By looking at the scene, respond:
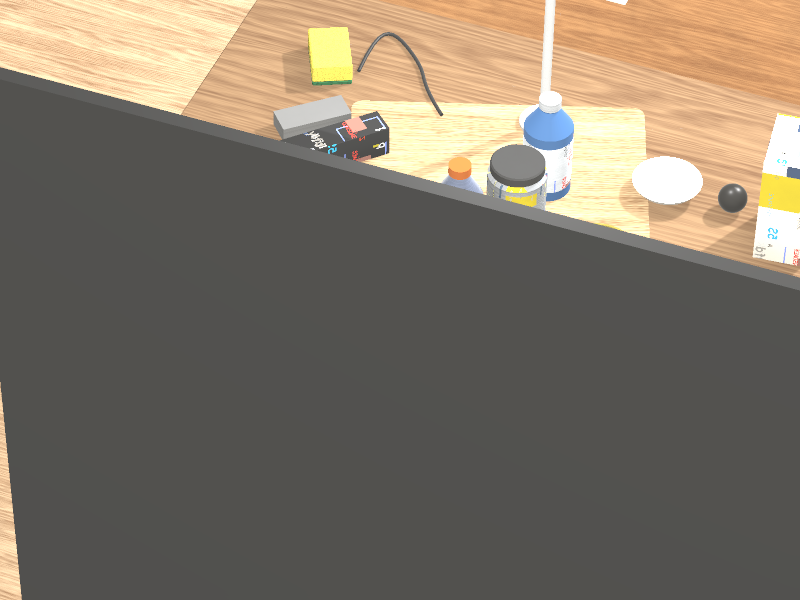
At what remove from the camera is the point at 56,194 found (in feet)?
13.094

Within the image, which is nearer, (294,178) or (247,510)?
(294,178)

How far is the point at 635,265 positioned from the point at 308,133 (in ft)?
2.992

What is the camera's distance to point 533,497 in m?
4.035

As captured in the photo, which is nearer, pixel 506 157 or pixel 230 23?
pixel 506 157

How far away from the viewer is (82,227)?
4013mm

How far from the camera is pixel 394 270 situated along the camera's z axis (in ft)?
12.681

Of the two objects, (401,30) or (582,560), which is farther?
(401,30)

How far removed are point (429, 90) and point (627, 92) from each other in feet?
0.909

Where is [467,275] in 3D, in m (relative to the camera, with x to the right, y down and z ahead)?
(0.077, -0.028, 3.827)

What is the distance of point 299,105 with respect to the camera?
15.100 feet

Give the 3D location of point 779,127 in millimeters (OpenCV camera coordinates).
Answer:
(495, -225, 4358)

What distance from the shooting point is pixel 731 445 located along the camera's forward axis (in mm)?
3852

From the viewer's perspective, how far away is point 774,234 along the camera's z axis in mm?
4389

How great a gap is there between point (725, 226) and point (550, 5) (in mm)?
377

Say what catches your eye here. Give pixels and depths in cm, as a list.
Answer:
- bottle (552,142): 442.8 cm

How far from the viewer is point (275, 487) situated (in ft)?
13.779

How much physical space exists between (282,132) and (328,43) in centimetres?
18.1
